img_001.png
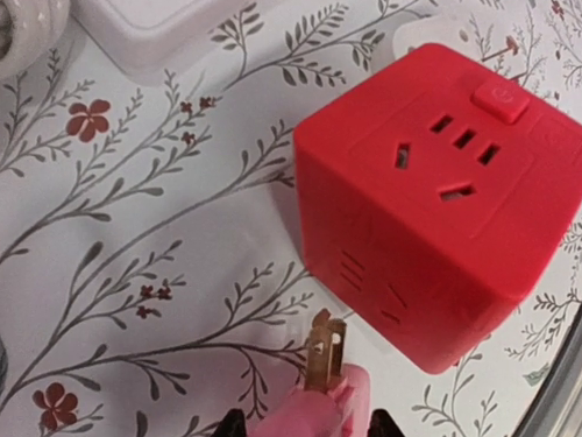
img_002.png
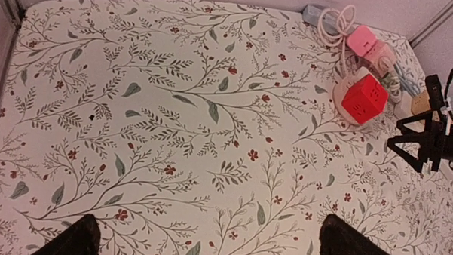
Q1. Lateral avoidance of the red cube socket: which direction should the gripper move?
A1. Left.

